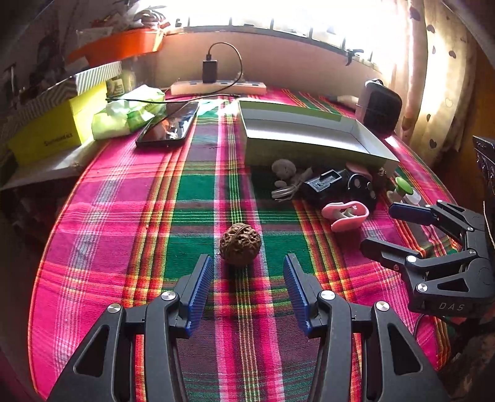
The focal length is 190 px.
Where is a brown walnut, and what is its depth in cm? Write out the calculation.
Pixel: (240, 244)
Opposite edges: (225, 261), (255, 229)
Size in pixels = sqrt((255 - 225)^2 + (261 - 229)^2) = 44 px
Real size ≈ 3.0 cm
Depth = focal length * real size / size in pixels = 190 * 3.0 / 44 = 13.0 cm
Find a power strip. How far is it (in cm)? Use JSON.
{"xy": [217, 87], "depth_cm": 41.9}
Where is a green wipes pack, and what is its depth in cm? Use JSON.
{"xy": [127, 114], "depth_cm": 22.3}
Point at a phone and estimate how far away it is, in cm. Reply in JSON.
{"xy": [169, 123], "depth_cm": 26.4}
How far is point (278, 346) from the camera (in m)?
0.098
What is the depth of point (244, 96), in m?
0.418
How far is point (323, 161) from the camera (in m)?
0.216
